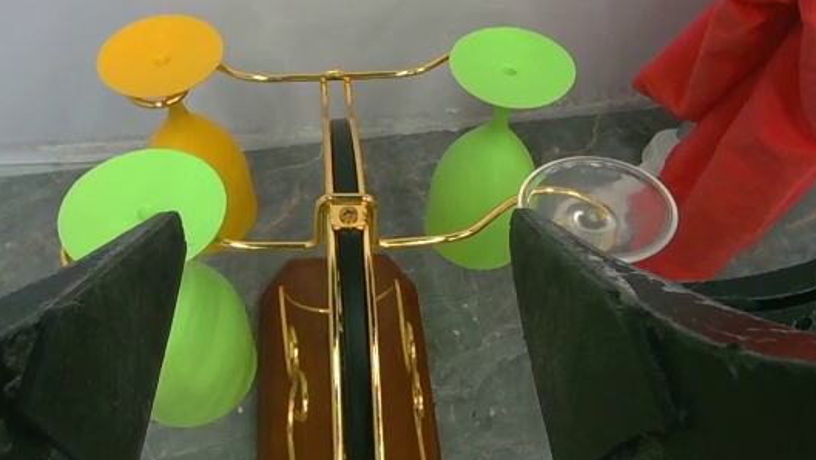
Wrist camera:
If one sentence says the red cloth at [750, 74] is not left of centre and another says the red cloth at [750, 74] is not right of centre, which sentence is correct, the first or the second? the first
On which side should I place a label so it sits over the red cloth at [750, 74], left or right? right
